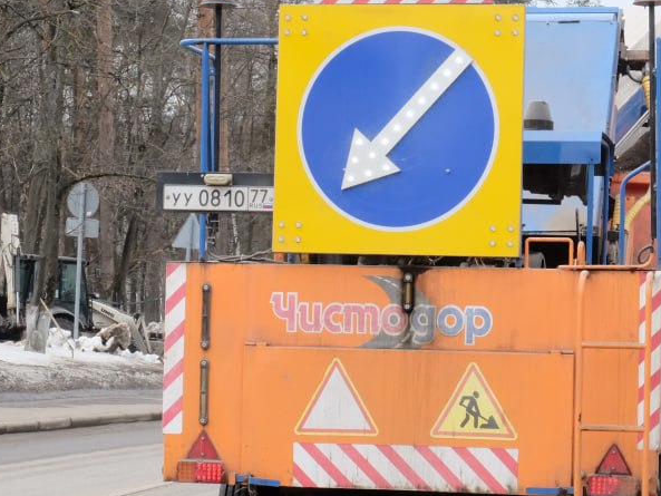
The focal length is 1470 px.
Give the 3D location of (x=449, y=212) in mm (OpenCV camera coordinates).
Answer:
(557, -167, 6859)

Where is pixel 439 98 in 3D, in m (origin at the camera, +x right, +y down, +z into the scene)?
(0.51, -0.70, 6.91)

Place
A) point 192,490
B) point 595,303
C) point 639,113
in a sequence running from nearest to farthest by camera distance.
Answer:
point 595,303 → point 639,113 → point 192,490

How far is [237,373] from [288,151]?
1090 mm

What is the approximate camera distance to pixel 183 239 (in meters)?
19.7

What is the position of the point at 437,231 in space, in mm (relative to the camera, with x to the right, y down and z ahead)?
(500, -78, 6868)

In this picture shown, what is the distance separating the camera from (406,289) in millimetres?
6879

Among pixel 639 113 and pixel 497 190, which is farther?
pixel 639 113

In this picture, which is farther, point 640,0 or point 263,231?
point 263,231

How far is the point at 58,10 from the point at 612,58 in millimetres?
18633

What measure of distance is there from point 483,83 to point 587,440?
5.69 ft

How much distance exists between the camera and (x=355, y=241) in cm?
695

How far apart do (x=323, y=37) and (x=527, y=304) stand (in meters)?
1.60

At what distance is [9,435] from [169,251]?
28.0 metres

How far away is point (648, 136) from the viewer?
8282mm

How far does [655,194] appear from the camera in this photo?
729cm

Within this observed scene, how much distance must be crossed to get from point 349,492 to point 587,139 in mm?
2179

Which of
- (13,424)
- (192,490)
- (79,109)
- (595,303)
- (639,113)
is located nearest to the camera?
(595,303)

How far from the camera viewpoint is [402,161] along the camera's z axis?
6.91m

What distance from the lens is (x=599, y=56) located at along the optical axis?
7.94 m

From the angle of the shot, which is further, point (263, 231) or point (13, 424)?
point (263, 231)

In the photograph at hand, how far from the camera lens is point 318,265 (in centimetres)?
704

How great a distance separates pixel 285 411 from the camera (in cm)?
701
